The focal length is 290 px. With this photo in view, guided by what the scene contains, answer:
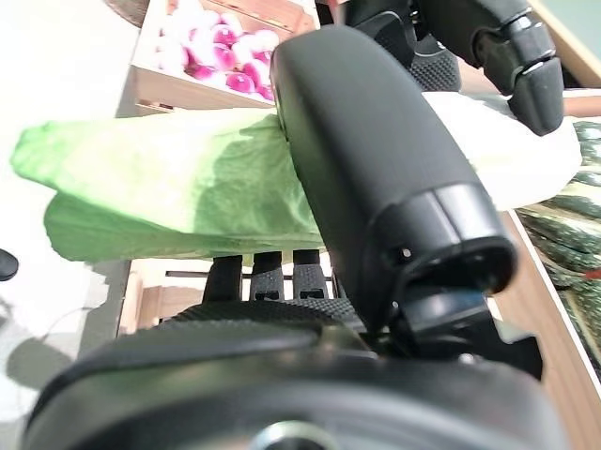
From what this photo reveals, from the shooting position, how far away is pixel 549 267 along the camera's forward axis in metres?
0.349

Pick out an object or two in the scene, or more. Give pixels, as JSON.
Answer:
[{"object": "cabbage", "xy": [160, 187]}]
